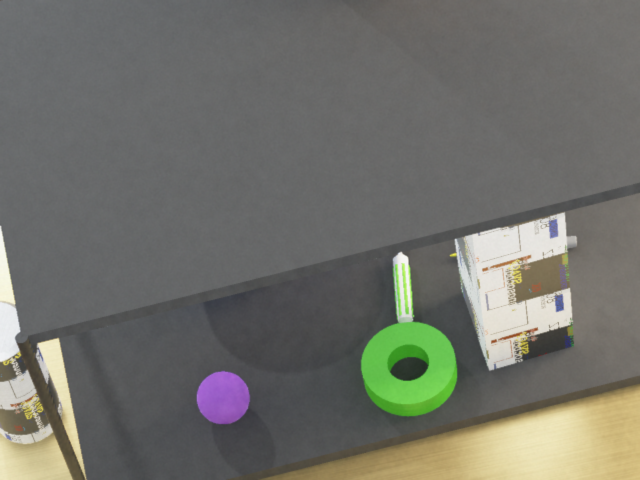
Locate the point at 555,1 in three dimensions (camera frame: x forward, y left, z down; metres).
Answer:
(1.934, -0.166, -0.169)

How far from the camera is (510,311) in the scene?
2.018m

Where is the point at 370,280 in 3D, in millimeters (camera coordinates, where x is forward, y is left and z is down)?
(2137, -39, 32)

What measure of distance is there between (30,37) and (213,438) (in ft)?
1.116

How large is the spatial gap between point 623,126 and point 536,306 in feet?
0.665

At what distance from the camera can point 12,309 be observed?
2.016 meters

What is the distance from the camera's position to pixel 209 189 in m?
1.882

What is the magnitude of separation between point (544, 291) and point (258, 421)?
0.245 meters

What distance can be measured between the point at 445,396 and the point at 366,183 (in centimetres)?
26.0

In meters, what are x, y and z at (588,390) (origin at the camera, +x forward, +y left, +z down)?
(2.067, -0.203, 0.114)

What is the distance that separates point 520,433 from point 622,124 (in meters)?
0.301

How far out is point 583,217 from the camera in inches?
84.49

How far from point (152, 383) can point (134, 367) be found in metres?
0.021

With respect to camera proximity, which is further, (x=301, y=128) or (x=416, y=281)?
(x=416, y=281)

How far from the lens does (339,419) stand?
81.67 inches

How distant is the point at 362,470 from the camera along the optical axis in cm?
206.3

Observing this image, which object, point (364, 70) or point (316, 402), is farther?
point (316, 402)

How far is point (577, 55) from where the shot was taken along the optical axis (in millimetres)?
1907

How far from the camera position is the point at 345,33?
1940mm

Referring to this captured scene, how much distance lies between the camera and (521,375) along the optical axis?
6.814ft
